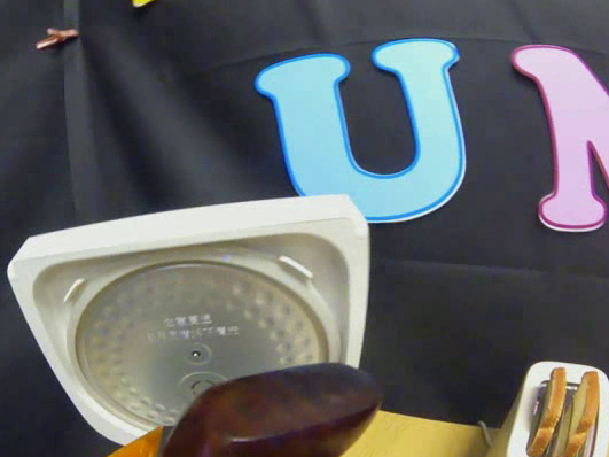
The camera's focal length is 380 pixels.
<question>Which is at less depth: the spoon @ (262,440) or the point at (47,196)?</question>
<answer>the spoon @ (262,440)</answer>
